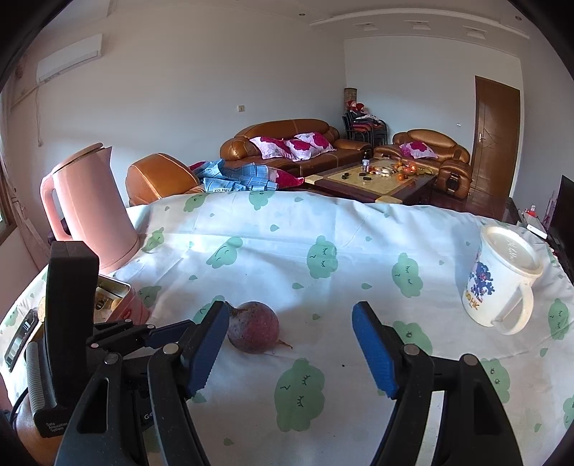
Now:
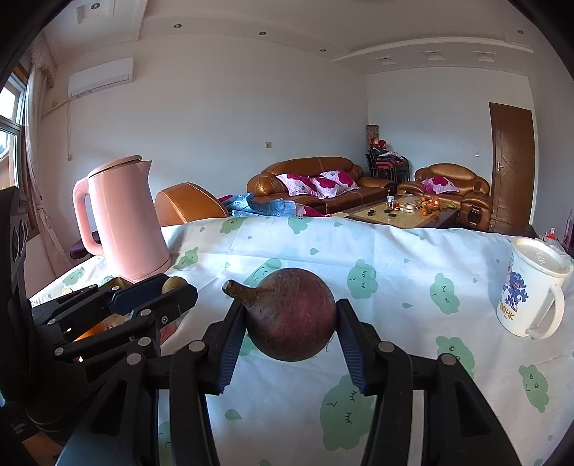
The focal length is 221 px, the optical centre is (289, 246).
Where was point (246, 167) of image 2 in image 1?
[219, 132]
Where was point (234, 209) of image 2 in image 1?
[205, 176]
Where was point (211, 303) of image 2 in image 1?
[177, 284]
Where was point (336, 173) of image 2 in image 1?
[311, 135]
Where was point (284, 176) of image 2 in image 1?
[257, 139]
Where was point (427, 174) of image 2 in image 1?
[406, 138]
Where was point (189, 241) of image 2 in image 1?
[155, 221]
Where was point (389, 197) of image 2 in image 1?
[365, 161]
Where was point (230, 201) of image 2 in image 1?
[202, 168]
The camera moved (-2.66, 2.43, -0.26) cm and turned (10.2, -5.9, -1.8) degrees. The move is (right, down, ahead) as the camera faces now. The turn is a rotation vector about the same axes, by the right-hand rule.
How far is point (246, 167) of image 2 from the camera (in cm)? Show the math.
In image 1: (219, 132)
Lens distortion: too large to triangulate
Estimated depth ≈ 268.5 cm
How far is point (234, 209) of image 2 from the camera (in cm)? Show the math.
In image 1: (205, 176)
Lens distortion: too large to triangulate
Estimated depth ≈ 142.3 cm
